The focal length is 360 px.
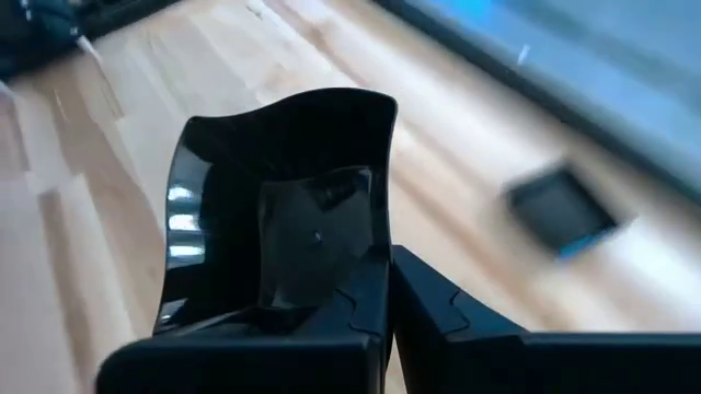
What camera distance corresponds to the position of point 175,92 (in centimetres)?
38.9

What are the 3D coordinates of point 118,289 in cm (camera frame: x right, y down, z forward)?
(-18.4, 7.1, 27.2)

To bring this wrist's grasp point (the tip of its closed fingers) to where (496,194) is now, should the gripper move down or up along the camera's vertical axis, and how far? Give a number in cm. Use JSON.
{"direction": "up", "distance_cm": 2.1}

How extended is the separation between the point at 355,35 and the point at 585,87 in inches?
9.39

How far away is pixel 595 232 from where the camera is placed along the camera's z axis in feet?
0.79

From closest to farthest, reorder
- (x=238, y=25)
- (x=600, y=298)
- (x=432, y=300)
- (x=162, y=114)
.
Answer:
(x=432, y=300)
(x=600, y=298)
(x=162, y=114)
(x=238, y=25)

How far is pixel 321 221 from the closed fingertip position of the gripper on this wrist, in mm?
32

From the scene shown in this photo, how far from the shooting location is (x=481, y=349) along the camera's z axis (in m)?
0.04

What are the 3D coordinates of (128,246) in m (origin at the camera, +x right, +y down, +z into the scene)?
(-0.189, 0.041, 0.291)

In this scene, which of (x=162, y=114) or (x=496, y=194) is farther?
(x=162, y=114)

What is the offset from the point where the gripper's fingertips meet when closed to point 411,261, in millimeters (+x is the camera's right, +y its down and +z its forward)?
(4, -2, -17)

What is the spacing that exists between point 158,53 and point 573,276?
1.616 feet

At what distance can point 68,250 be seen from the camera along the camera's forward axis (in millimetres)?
298

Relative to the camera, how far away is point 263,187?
0.14 meters

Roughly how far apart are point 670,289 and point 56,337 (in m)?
0.42

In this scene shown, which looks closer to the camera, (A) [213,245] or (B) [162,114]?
(A) [213,245]

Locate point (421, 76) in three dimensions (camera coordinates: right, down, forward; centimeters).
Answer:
(6.4, -12.1, 35.1)

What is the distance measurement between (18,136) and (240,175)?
1.357ft

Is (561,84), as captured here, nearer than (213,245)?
No

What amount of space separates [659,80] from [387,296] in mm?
374

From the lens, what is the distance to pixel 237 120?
12.6cm

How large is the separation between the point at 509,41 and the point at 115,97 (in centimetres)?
43.2

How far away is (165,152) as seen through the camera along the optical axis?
34.3 centimetres

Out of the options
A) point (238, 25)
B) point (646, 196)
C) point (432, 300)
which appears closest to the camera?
point (432, 300)

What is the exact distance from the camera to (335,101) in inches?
4.44

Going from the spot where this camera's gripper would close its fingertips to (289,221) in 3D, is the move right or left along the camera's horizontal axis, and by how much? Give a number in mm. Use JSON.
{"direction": "left", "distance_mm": 36}

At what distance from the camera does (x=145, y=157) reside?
34.3cm
